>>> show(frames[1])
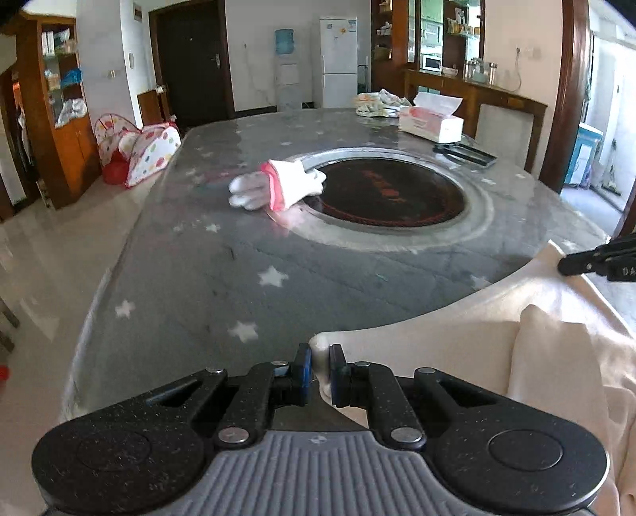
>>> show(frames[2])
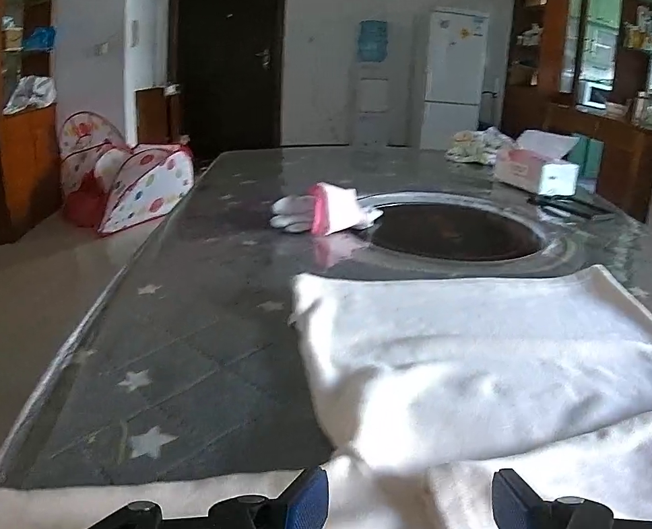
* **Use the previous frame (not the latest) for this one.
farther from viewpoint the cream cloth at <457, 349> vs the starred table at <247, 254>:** The starred table.
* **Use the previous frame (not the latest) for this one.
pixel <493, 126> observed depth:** 1.97m.
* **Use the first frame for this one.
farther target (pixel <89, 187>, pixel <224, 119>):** Pixel <224, 119>.
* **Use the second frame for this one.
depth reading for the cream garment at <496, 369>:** 0.29m.
